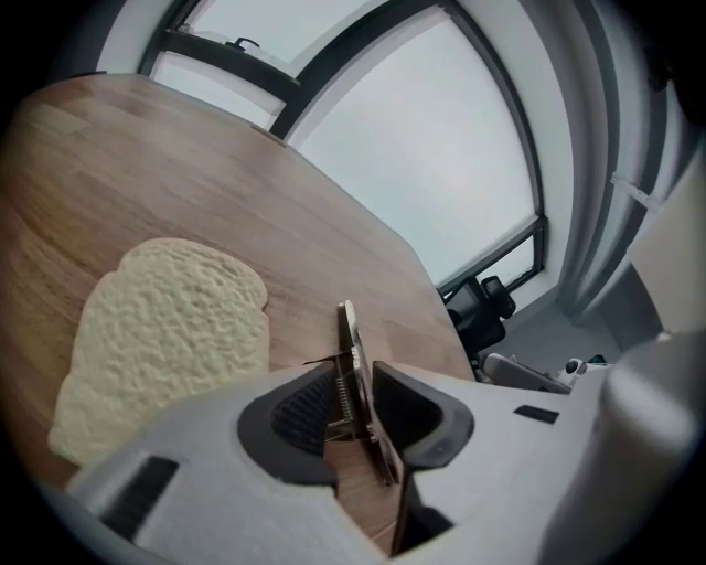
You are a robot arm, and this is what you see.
depth of point [501, 236]
In millimeters, please. Digits only.
1123

From point [501, 236], how far is point [404, 275] (millimeters)? Digits only.
1407

Pick the farther one: point [378, 268] or point [404, 275].
point [404, 275]

Compute the depth of point [461, 251] in camera coordinates. In millimeters, please. Digits only.
1218

depth of point [213, 360]
In millimeters, please. Digits only.
62

Which is further into the scene, point [309, 276] or point [424, 134]?
point [424, 134]

